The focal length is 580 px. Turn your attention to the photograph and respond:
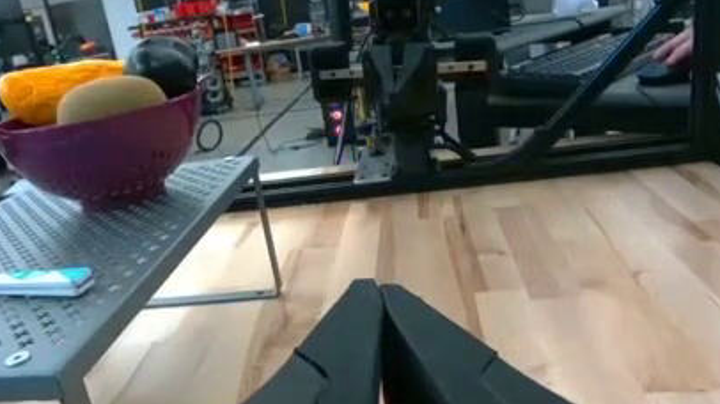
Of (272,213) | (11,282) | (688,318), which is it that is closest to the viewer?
(11,282)

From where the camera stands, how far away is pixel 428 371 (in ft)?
0.24

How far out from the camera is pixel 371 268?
1.465 ft

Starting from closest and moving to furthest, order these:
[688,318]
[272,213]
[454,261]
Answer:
1. [688,318]
2. [454,261]
3. [272,213]

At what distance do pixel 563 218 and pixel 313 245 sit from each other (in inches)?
8.08

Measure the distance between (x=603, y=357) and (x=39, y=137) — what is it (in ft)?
1.20

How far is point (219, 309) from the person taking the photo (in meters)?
0.43

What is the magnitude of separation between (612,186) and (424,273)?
19.2cm

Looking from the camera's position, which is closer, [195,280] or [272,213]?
[195,280]

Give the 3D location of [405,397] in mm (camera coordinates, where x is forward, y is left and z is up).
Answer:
(83, -6, -28)

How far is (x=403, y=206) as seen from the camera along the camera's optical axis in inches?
20.96

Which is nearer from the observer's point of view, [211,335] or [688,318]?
[688,318]

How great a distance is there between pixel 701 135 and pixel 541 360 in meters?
0.37

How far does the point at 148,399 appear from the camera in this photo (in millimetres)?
350

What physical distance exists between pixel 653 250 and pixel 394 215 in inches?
8.18

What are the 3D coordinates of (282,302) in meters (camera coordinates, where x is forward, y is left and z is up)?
(0.428, 0.058, -0.075)

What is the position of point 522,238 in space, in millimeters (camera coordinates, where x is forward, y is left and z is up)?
(449, -124, -28)

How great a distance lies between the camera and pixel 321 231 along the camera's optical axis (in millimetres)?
517

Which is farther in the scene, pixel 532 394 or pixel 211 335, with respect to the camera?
pixel 211 335

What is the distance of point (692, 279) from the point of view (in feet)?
1.21

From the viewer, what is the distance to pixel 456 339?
0.263 feet

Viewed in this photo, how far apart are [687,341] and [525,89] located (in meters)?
0.50

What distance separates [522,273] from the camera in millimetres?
406
